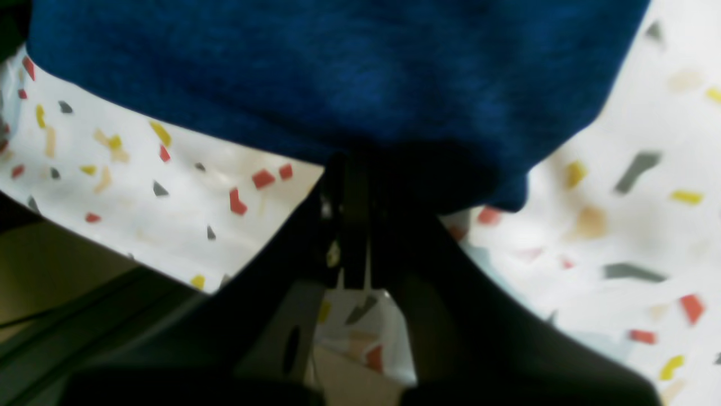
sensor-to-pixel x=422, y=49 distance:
3.9in
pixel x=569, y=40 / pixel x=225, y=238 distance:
5.9in
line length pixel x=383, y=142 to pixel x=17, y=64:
7.9in
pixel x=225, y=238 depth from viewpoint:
5.7in
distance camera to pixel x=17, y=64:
6.2in
